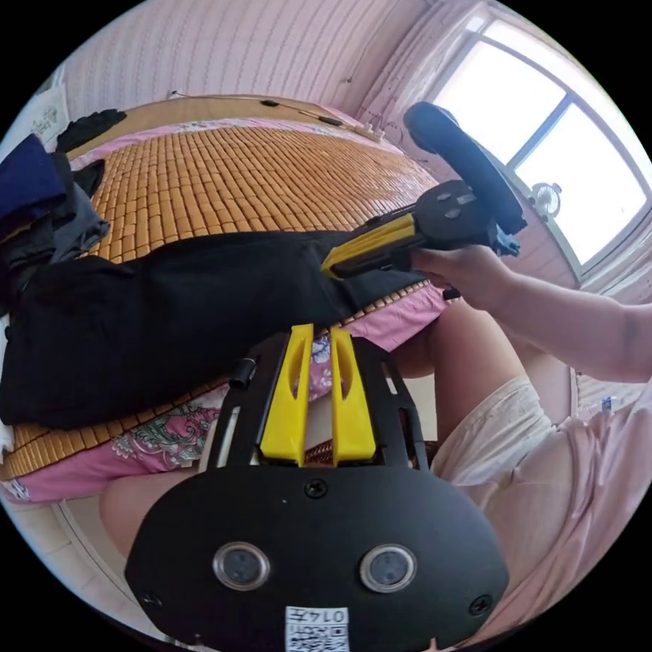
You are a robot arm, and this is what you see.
Query: the camera and the point at [392, 444] less than 0.042 m apart? Return JSON.
Result: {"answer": false}
Query: Checking: how far is the point at [364, 401] from my camera right now, in meters? Return JSON.
Result: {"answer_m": 0.077}
Query: Can you tell how far the point at [260, 203] is from the camera, in meters? Return JSON.
Result: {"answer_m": 0.371}
